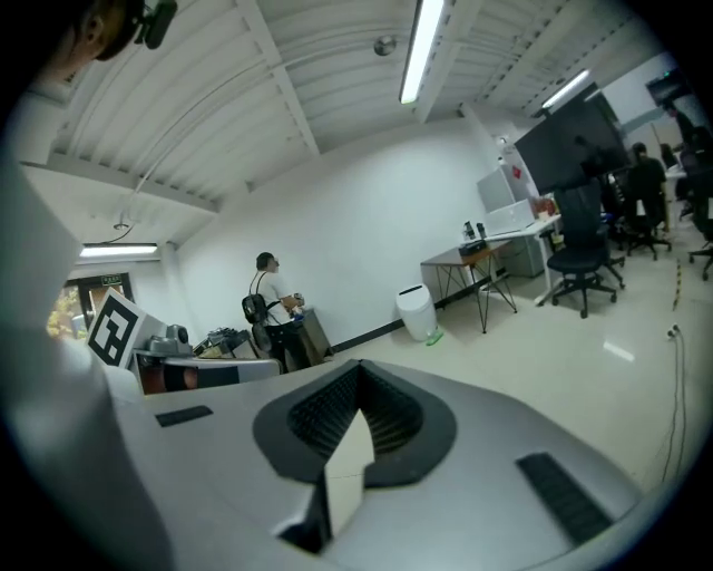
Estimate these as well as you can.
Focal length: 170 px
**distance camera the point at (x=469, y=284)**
I'd say 219.1 centimeters.

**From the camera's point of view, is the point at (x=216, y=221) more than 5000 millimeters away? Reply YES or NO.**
NO

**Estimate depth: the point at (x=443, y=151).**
It's 202.2 centimeters away.

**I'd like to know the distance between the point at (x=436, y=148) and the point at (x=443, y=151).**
It comes to 12.8 centimeters.

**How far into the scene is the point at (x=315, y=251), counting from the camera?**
Around 220.7 centimeters.

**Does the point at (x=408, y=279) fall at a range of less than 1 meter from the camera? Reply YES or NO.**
NO

